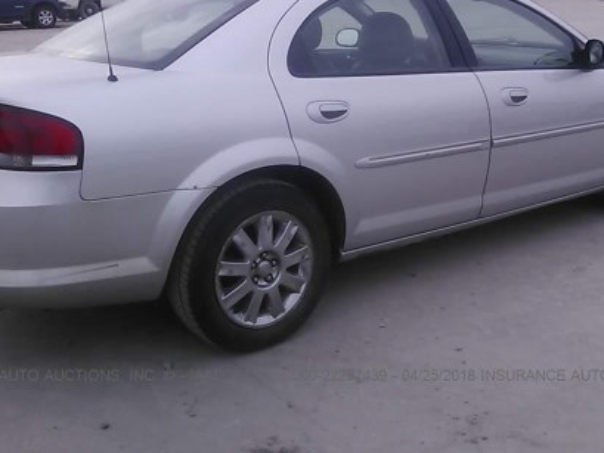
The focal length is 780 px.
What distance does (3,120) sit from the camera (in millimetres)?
2674

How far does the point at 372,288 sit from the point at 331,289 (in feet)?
0.69

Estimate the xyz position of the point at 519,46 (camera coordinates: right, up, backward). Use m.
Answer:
(1.18, 0.98, -4.22)

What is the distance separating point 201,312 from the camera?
3031 mm

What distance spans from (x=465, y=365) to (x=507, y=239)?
1.60 m

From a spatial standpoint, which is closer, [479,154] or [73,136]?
[73,136]

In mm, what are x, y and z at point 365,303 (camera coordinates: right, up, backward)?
(305, -369, -3764)

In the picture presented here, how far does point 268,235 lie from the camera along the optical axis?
3135 mm

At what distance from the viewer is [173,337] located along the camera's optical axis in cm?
341

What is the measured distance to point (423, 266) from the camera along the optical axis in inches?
166

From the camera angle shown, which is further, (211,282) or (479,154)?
(479,154)

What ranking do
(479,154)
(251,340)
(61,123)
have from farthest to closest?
1. (479,154)
2. (251,340)
3. (61,123)

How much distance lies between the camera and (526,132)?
3990mm

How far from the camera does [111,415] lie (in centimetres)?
284

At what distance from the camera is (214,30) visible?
3156 millimetres

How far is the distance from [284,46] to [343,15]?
45 cm

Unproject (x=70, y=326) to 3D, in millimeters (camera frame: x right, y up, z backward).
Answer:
(-1054, -456, -3522)

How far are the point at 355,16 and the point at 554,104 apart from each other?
4.15 ft

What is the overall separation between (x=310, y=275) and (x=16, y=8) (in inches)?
912

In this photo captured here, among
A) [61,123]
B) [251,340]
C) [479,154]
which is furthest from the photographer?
[479,154]

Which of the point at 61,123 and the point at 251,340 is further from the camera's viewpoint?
the point at 251,340

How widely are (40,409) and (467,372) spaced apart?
1.65m

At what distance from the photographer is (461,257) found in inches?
170
